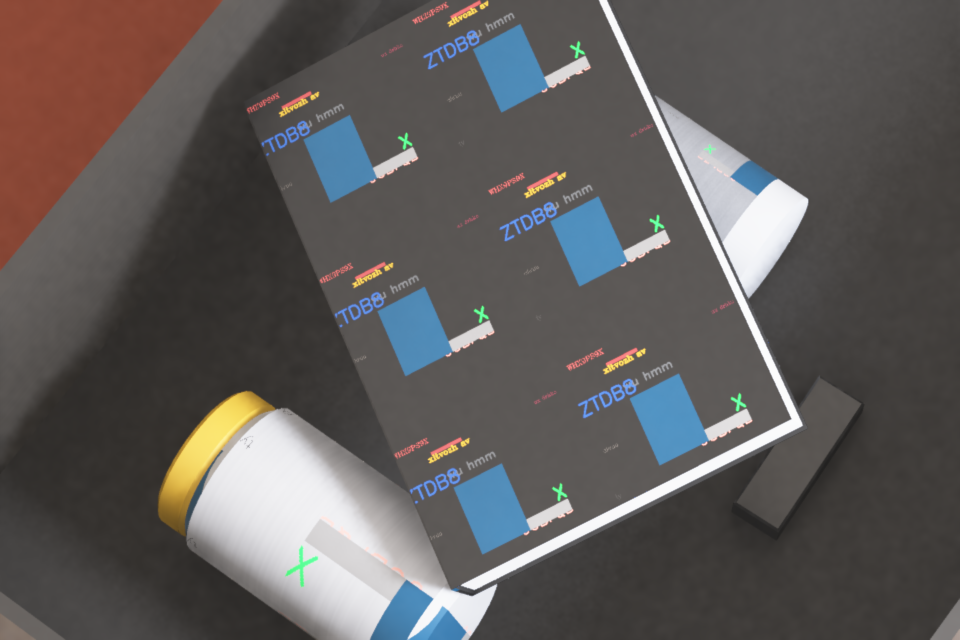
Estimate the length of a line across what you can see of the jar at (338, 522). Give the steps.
Real size ≈ 7.3 cm
Edge pixels: (276, 610), (376, 470)
Apparent size = √((376 − 276)² + (610 − 470)²) = 172 px
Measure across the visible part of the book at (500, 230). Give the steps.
Real size ≈ 23.2 cm
Edge pixels: (402, 16), (632, 515)
Apparent size = √((632 − 402)² + (515 − 16)²) = 549 px
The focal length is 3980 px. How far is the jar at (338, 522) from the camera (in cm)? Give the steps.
Depth = focal length × real size / apparent size = 3980 × 7.3 / 172 = 168.9 cm
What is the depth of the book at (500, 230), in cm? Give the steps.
Depth = focal length × real size / apparent size = 3980 × 23.2 / 549 = 168.2 cm
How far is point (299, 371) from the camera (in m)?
1.786
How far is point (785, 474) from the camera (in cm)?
175.2
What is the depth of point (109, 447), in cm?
177.5
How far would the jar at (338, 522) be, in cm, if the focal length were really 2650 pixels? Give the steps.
Depth = focal length × real size / apparent size = 2650 × 7.3 / 172 = 112.5 cm
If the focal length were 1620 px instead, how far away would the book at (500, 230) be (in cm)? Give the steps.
Depth = focal length × real size / apparent size = 1620 × 23.2 / 549 = 68.5 cm
